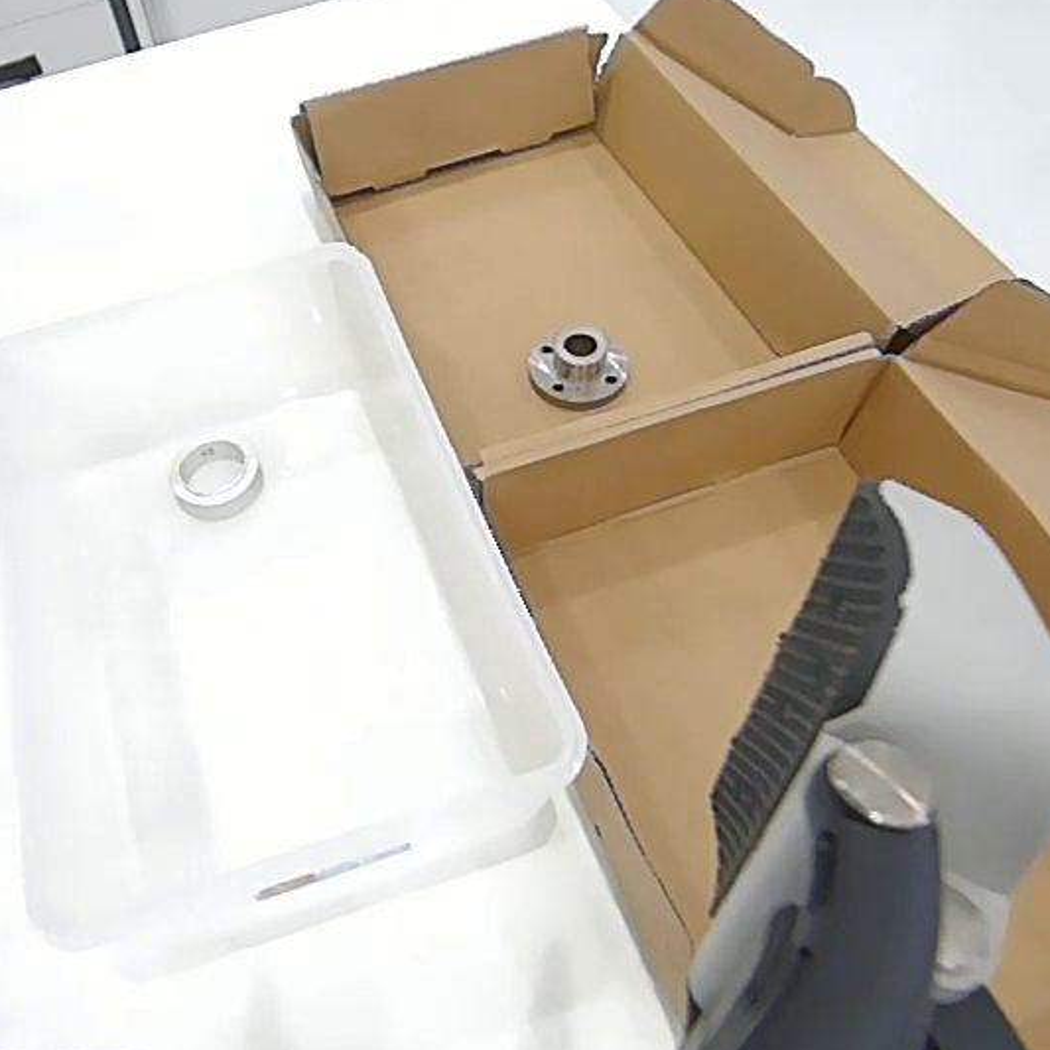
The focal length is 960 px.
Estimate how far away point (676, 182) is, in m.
0.605
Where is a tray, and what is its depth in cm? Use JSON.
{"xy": [467, 501], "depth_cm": 38.8}
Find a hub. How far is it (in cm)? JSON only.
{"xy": [574, 367], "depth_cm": 52.7}
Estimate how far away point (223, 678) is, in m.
0.462
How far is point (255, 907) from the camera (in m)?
0.353
